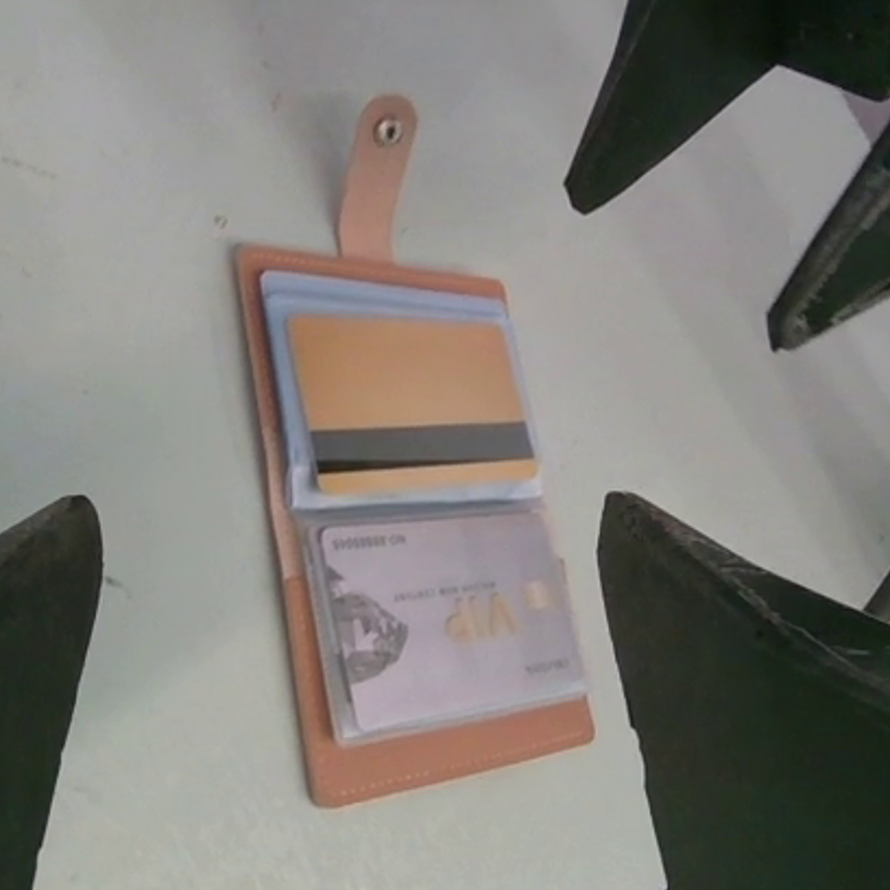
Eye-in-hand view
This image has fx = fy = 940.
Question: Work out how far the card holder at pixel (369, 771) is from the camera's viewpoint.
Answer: 24.4 cm

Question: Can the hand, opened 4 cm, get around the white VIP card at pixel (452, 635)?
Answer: no

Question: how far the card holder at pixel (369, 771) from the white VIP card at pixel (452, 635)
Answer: 4.5 cm

